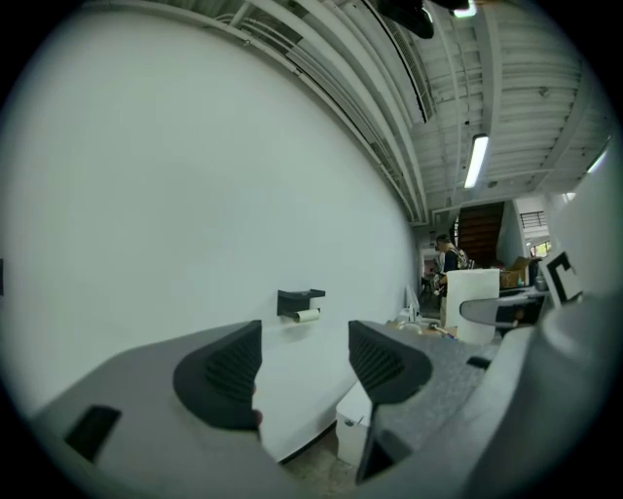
* **nearer item, the spot at pixel (198,179) vs the spot at pixel (403,288):** the spot at pixel (198,179)
* **depth at the spot at pixel (365,145):** 127.8cm
* **the spot at pixel (416,282) depth value:** 382.4cm
* **closer to camera (the spot at pixel (303,137) vs the spot at pixel (232,213)):** the spot at pixel (232,213)
